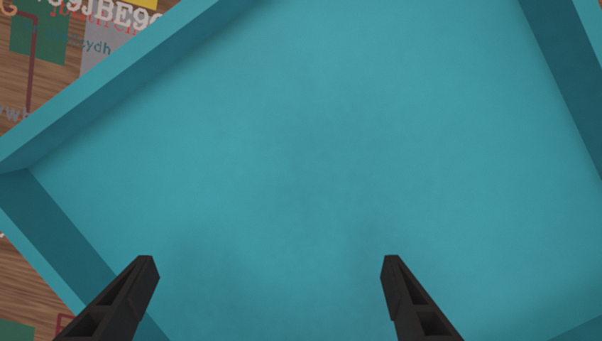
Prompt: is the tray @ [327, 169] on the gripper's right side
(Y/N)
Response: Y

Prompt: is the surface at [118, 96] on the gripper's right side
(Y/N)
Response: N

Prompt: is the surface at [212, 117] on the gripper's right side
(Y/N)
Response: N

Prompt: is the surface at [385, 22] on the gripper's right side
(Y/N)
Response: Y

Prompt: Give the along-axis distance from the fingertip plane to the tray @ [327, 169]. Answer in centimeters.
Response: 5.8 cm

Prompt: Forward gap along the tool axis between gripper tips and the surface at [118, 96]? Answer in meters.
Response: 0.068 m

